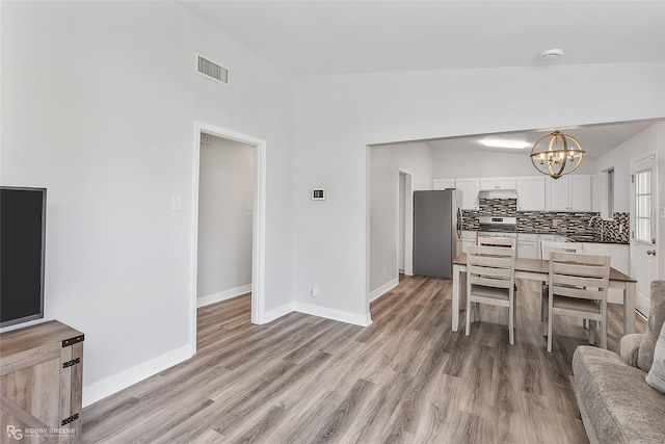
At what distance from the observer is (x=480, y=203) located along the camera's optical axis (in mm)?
7371

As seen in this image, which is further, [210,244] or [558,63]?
[210,244]

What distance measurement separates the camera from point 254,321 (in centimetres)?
362

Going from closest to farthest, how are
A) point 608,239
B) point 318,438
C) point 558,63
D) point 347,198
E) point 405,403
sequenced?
point 318,438 → point 405,403 → point 558,63 → point 347,198 → point 608,239

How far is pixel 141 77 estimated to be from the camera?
238 centimetres

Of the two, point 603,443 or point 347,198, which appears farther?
point 347,198

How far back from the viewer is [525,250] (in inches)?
265

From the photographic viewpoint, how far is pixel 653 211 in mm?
3803

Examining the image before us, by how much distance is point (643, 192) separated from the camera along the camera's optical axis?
13.5ft

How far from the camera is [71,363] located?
5.36 ft

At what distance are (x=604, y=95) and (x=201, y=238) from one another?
4504mm

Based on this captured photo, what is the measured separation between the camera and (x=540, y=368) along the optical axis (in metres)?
2.65

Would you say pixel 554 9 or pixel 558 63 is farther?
pixel 558 63

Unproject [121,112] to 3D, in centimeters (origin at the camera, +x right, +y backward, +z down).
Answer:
(-149, -225, -77)

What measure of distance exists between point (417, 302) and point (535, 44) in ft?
10.9

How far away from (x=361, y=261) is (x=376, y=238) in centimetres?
120

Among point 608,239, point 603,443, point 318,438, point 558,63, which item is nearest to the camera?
point 603,443

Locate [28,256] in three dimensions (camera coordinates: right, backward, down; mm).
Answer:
(-1562, -1641, 176)

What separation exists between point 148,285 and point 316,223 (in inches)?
77.9

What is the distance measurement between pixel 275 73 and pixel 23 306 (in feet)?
10.2

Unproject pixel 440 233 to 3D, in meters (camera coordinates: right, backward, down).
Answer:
(2.10, -6.22, 0.22)

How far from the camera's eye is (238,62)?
3.19 meters

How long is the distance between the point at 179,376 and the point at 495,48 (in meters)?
3.65
